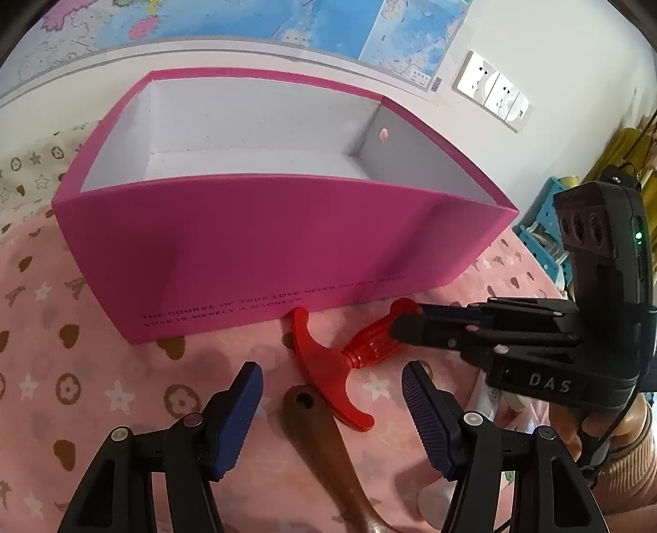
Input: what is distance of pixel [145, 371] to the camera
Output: ~11.9 centimeters
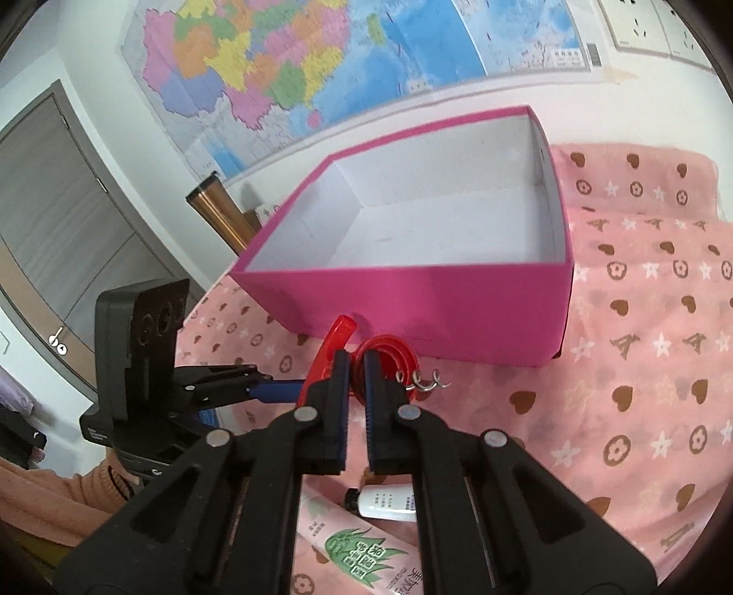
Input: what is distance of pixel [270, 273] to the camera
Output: ~22.3 centimeters
